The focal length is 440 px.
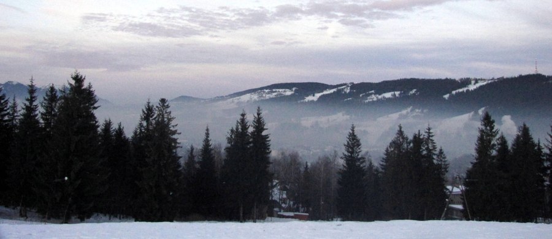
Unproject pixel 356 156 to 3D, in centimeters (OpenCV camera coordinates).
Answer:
(1007, 463, 5553)

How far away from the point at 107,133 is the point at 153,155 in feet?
32.0

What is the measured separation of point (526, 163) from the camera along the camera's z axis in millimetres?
42531

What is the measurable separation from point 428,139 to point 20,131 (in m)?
39.9

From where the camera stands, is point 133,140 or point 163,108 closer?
point 163,108

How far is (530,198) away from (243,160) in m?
27.8

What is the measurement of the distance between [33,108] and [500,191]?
41698mm

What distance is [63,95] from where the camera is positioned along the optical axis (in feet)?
107

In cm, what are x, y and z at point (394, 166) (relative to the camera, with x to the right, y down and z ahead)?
(1394, 554, 5253)

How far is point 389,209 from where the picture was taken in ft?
170

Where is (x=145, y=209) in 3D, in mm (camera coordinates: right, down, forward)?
(-10414, 7195, 35375)

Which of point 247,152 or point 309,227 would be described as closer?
point 309,227

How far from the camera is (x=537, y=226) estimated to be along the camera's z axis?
21.5 meters

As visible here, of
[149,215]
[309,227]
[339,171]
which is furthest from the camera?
[339,171]

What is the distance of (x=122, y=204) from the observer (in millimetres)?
43875

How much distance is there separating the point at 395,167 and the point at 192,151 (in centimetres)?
2651

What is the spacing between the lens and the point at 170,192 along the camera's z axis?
36344 millimetres

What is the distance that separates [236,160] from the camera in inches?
1817

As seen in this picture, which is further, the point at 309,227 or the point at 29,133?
the point at 29,133

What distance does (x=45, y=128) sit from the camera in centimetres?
3641

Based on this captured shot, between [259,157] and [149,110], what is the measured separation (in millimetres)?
11785

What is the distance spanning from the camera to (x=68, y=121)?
3114cm

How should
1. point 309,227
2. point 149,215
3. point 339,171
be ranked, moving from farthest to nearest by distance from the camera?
1. point 339,171
2. point 149,215
3. point 309,227
